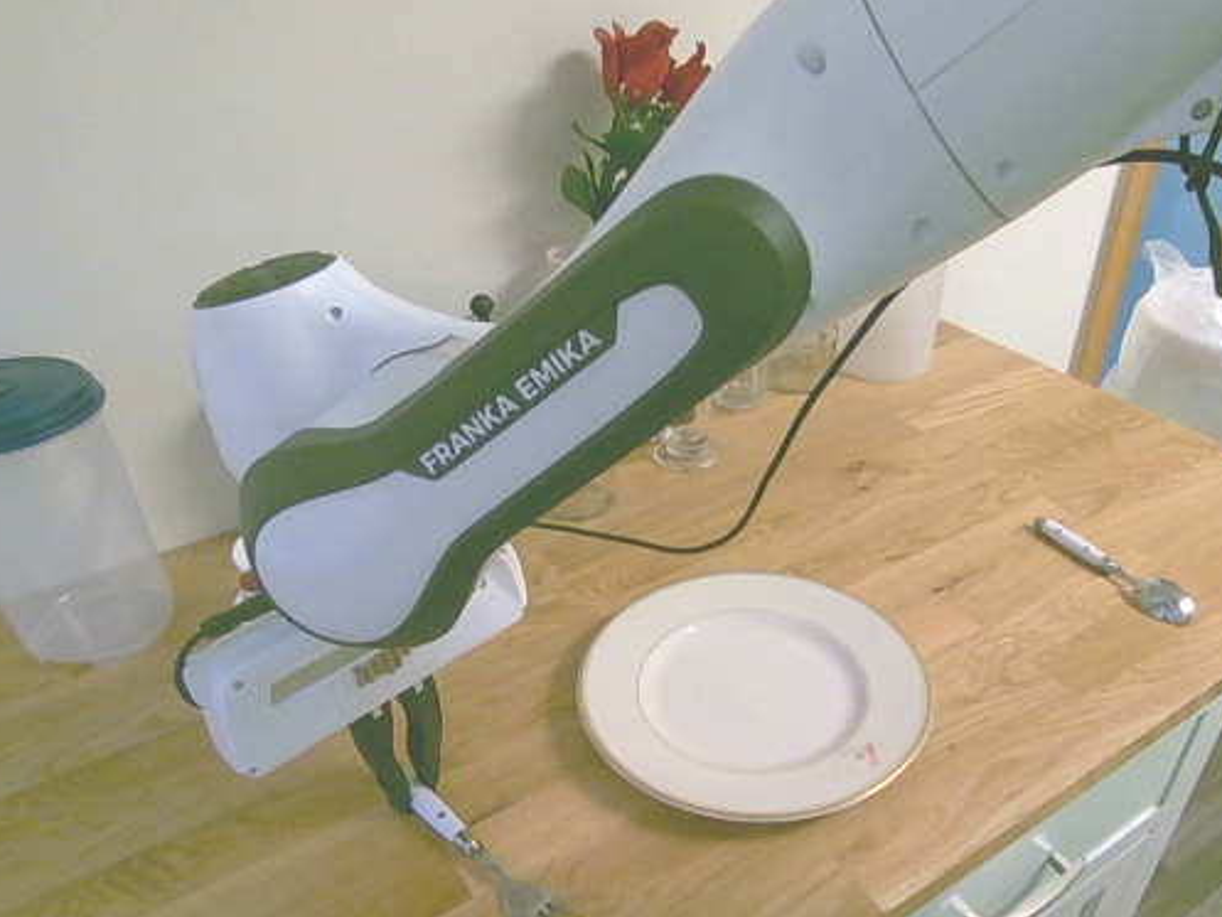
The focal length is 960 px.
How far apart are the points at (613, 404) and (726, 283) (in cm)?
5.5
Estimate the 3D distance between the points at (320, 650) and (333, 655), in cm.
1.1
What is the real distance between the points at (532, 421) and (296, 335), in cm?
16.5
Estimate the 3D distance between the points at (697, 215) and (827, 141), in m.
0.05
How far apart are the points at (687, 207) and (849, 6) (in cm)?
7.7
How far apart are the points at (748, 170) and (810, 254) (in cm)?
3.2
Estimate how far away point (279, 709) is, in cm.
52.2
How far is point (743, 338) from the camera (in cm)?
30.8
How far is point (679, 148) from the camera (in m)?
0.31
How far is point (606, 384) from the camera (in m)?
0.32
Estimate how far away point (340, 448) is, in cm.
35.2
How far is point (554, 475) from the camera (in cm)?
33.8
